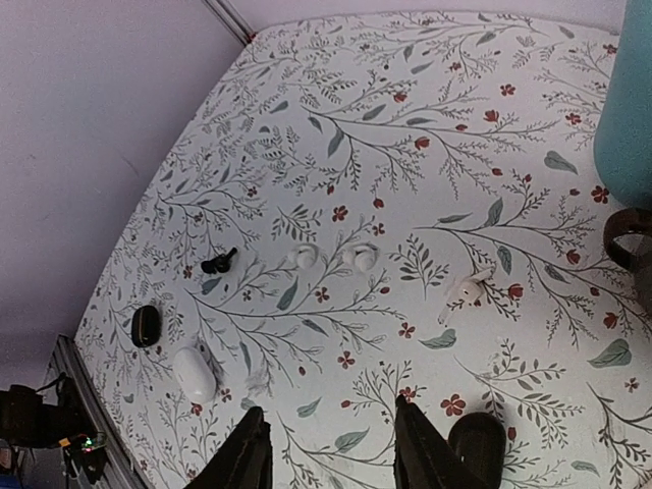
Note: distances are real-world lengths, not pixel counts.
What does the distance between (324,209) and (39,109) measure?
511mm

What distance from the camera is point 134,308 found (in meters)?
0.433

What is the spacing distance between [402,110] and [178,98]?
0.477 metres

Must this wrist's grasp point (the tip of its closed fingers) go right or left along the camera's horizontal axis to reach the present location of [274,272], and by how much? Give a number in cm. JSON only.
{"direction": "left", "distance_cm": 5.3}

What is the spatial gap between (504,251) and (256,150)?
0.321 m

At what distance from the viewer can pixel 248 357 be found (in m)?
0.315

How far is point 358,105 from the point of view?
37.7 centimetres

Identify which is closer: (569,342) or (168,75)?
(569,342)

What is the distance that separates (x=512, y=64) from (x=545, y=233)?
197mm

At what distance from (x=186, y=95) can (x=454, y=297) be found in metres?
0.621

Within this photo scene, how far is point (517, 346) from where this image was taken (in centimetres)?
21.2

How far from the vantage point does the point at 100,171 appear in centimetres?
53.2

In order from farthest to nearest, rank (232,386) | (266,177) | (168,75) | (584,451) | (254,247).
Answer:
(168,75)
(266,177)
(254,247)
(232,386)
(584,451)

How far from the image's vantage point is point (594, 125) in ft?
0.773

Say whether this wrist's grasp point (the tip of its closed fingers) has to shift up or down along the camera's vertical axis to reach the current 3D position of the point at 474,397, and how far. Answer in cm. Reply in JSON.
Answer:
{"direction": "down", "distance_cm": 5.7}

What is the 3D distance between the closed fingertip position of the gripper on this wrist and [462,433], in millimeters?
148

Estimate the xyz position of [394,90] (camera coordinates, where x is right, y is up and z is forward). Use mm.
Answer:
(76, 171, 362)

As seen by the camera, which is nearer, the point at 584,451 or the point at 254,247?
the point at 584,451

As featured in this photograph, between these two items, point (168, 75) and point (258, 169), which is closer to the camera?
point (258, 169)

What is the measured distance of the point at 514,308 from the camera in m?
0.223

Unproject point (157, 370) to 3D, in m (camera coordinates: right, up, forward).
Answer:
(-0.205, -0.155, 0.366)

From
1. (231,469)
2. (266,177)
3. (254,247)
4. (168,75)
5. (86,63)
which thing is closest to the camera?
(231,469)

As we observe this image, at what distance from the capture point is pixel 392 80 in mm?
368

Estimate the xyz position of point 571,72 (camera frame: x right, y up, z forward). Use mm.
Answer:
(247, 172, 263)

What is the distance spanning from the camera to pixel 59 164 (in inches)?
18.39

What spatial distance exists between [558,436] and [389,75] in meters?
0.393

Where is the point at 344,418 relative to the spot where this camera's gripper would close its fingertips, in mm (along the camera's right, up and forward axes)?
(12, -86, 156)
